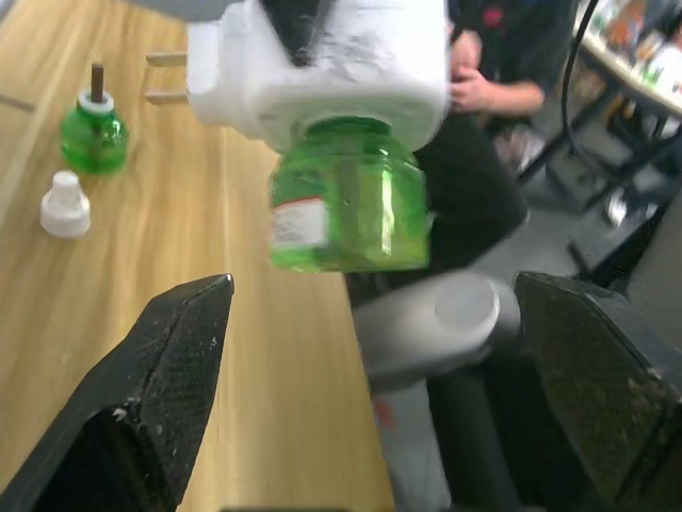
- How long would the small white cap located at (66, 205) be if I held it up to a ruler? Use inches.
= 1.7
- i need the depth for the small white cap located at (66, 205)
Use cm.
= 26.3
